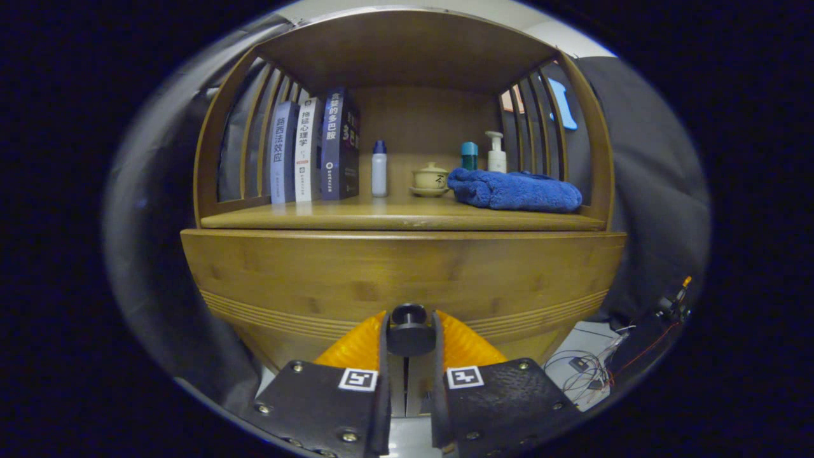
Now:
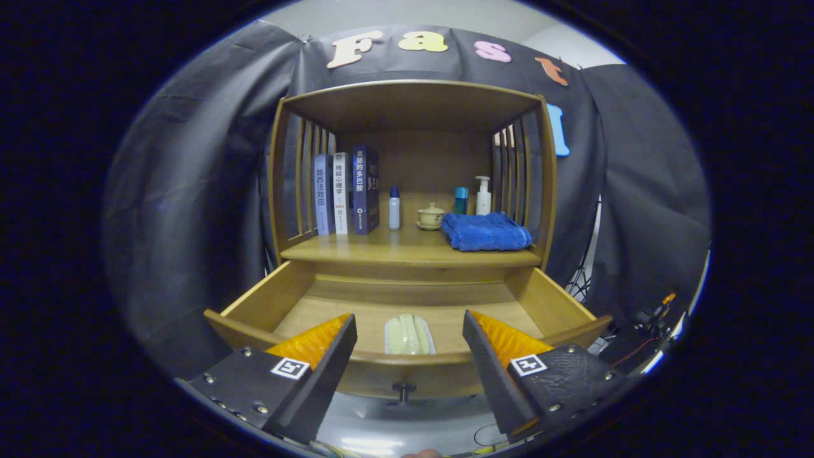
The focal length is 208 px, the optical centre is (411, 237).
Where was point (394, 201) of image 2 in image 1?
[379, 157]
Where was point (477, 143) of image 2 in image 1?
[481, 104]
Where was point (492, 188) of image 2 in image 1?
[506, 150]
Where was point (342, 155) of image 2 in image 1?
[312, 100]
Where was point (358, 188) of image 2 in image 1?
[330, 136]
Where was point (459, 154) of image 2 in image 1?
[460, 112]
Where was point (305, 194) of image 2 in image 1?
[259, 150]
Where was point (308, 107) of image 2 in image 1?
[278, 52]
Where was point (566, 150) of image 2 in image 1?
[574, 124]
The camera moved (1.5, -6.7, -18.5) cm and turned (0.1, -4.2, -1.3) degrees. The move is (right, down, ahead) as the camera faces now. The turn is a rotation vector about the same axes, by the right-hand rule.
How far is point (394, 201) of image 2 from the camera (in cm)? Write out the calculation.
Same point in image 1: (379, 157)
Lens distortion: too large to triangulate
Depth by eye ≈ 58.9 cm
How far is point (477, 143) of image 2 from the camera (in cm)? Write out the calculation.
Same point in image 1: (481, 104)
Lens distortion: too large to triangulate
Depth by eye ≈ 61.7 cm
